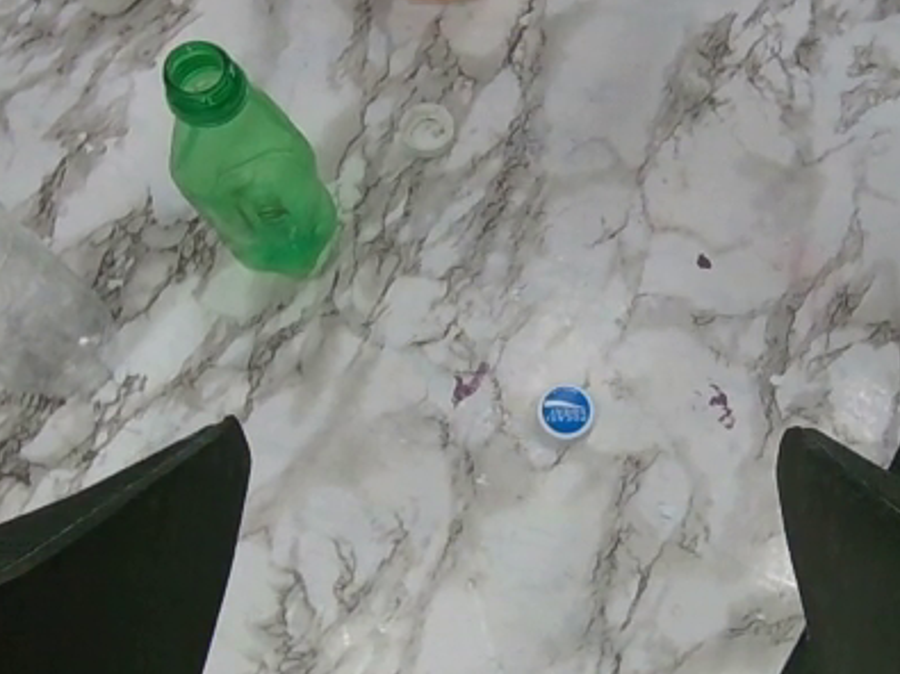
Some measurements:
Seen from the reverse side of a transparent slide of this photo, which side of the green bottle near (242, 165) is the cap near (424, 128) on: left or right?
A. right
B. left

B

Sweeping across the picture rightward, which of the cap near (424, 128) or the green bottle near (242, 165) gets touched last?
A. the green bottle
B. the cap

B

